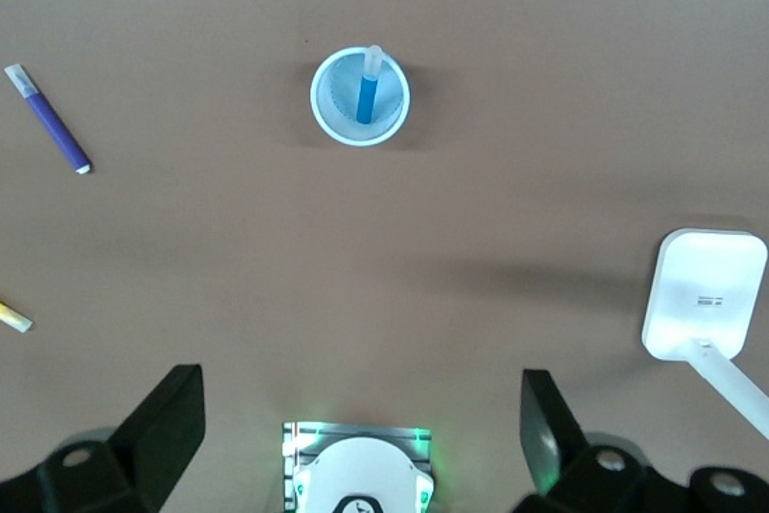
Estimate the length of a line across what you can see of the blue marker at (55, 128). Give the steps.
Real size ≈ 13.6 cm
Endpoints: (11, 66), (87, 172)
Size in pixels = √((87 − 11)² + (172 − 66)²) = 130 px
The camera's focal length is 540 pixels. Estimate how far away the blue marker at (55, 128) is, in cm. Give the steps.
Distance = focal length × real size / size in pixels = 540 × 13.6 / 130 = 56.5 cm
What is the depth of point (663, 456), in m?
0.72
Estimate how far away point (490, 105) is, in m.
0.59
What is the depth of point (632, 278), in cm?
64.8
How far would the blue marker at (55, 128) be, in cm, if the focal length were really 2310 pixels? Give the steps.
Distance = focal length × real size / size in pixels = 2310 × 13.6 / 130 = 241.7 cm
